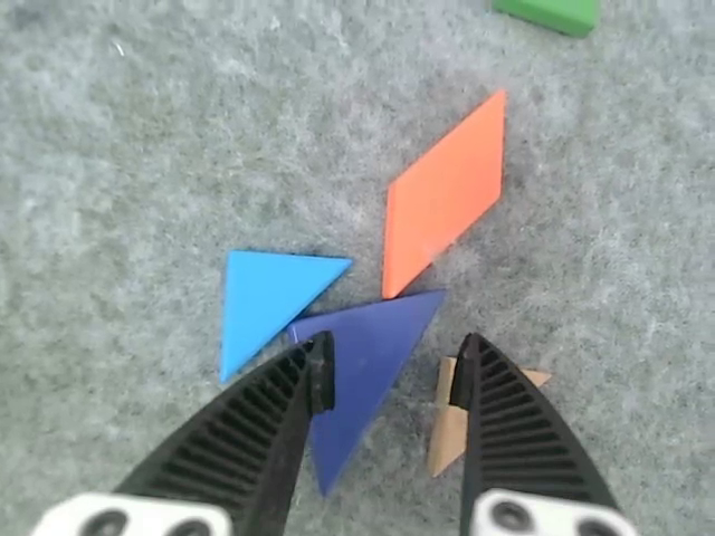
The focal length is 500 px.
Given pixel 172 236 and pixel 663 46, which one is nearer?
pixel 172 236

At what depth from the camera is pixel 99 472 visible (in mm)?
130

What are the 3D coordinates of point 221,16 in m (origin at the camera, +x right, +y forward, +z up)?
(-0.042, 0.144, 0.072)

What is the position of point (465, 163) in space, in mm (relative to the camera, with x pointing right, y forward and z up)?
(30, 156, 33)

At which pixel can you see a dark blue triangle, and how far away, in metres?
(362, 356), 0.143 metres

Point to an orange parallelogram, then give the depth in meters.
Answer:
(444, 194), 0.154 meters

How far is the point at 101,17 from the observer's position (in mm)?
136

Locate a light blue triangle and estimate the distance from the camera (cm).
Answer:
[261, 302], 13.6 cm

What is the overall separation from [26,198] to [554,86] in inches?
6.48

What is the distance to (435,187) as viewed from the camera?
0.153 m

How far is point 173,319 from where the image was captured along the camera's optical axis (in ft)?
0.450

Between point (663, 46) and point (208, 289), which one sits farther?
point (663, 46)

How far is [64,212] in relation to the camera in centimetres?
13.1

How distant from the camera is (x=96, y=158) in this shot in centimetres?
13.4

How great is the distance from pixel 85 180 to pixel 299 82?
0.065 meters

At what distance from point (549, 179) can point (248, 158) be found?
0.099m

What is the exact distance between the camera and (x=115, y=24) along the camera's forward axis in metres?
0.137

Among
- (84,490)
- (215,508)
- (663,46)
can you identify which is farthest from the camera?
(663,46)

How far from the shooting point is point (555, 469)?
8.6cm

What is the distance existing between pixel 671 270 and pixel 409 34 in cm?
12.5
